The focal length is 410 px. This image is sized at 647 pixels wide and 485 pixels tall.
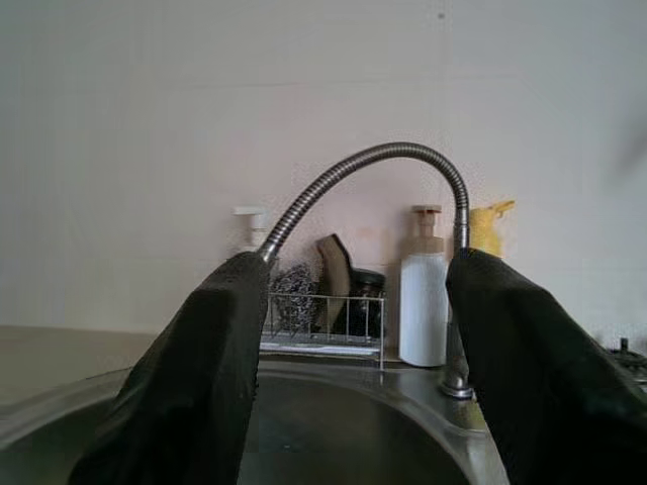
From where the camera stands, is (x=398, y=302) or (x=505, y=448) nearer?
(x=505, y=448)

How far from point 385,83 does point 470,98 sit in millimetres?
108

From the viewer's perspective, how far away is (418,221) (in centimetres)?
49.3

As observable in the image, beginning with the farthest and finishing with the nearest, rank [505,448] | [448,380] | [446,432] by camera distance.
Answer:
[448,380] > [446,432] > [505,448]

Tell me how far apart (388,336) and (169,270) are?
1.035 ft

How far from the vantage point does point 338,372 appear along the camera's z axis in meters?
0.470

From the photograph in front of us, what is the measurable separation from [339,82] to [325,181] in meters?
0.239

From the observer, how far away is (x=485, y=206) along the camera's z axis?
510 millimetres

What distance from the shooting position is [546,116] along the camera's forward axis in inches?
19.67

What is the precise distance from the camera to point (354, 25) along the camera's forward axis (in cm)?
53.1

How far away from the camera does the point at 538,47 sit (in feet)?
1.638

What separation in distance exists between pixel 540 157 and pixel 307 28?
340mm

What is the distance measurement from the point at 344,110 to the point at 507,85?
205 mm

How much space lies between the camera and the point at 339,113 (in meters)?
0.537

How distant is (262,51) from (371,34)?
14.6 centimetres

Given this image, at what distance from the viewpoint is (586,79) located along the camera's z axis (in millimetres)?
492

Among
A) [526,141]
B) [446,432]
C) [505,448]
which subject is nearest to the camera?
[505,448]

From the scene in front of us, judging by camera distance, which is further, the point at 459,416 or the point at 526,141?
the point at 526,141

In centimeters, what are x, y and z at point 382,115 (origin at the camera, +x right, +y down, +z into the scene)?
(7.6, -15.7, 52.9)

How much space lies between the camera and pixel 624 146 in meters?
0.489

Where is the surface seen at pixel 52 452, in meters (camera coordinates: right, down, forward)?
(-0.237, 0.188, 0.356)

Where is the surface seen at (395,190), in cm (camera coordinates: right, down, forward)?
(9.2, -6.0, 52.7)
